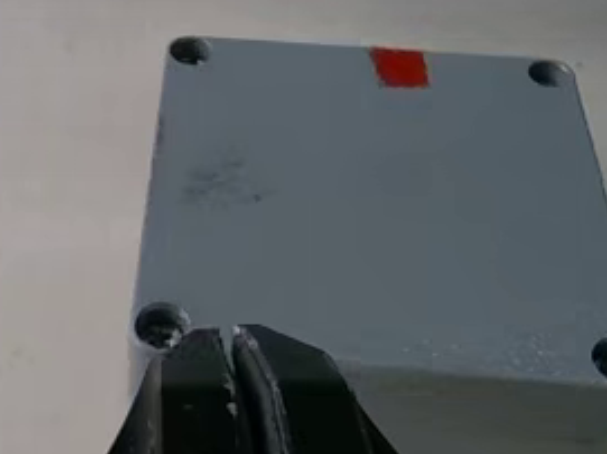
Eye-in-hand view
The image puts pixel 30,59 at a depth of 0.243 meters.
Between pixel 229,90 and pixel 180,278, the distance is 0.045 meters.
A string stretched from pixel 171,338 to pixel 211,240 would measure 0.023 meters.
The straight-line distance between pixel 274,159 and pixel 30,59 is 0.118 meters.
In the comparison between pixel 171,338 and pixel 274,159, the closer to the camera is pixel 171,338.
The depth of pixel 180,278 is 0.137 meters.
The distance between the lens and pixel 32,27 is 0.252 meters.
